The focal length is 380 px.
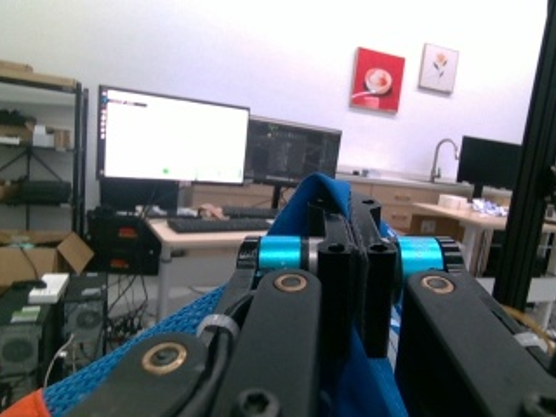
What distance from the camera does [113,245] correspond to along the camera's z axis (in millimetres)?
2614

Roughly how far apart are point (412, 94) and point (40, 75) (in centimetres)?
288.4

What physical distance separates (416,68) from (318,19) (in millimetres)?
1018

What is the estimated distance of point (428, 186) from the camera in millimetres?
2917

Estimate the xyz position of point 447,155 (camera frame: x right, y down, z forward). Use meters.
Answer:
(1.643, -0.513, 3.542)

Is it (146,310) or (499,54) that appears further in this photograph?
(499,54)

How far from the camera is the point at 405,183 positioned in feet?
9.393

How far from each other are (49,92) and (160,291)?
1833 millimetres

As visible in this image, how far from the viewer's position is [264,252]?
0.091m

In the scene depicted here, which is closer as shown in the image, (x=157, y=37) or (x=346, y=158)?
(x=157, y=37)

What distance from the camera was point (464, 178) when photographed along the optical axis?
9.042 feet

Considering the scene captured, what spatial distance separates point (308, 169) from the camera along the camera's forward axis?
6.220 feet

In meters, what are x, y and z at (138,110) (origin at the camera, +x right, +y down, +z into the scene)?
(-0.547, -0.386, 1.522)

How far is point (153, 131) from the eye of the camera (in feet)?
5.116

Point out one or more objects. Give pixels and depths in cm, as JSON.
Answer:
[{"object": "black post", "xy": [536, 148], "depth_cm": 112.5}]

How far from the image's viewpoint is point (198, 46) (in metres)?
2.842

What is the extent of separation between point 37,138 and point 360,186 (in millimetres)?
2149

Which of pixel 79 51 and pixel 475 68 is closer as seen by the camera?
pixel 79 51
